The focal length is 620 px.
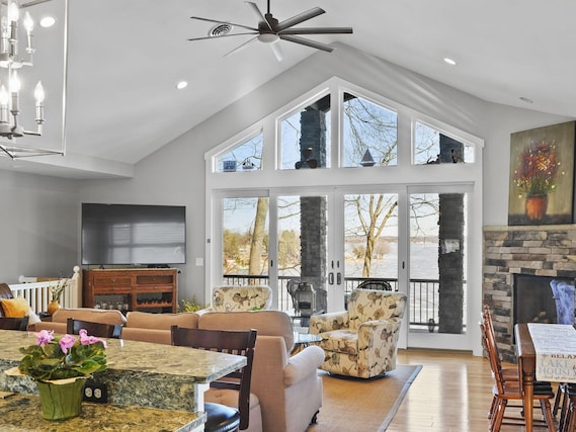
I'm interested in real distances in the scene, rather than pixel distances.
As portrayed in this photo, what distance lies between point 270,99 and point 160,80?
1929 mm

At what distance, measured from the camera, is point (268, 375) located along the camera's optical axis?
4.11 meters

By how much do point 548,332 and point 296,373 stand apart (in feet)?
6.98

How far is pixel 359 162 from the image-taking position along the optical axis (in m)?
8.37

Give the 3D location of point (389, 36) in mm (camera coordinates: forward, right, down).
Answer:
(6890, 1129, -1999)

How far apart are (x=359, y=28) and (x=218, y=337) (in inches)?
199

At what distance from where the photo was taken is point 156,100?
787 cm

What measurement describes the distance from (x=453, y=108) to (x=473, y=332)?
284cm

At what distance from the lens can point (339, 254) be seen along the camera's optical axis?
8.43 meters

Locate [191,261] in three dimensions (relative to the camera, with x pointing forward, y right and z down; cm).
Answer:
(909, -141, 67)

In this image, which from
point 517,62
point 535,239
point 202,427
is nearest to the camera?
point 202,427

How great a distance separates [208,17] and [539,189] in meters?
4.13

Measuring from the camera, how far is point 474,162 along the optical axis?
305 inches

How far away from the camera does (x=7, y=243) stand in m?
8.29

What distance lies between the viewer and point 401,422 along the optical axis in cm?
498

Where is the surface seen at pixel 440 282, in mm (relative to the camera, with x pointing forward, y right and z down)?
(7966, 1972, 862)

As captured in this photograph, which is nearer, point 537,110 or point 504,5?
point 504,5

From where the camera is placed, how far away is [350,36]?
7725mm

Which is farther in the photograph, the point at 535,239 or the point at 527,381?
the point at 535,239

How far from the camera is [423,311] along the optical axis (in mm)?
8065

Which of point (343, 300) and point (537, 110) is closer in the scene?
point (537, 110)

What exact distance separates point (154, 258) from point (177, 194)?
106 cm

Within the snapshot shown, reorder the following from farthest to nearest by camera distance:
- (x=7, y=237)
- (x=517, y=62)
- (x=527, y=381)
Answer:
(x=7, y=237)
(x=517, y=62)
(x=527, y=381)
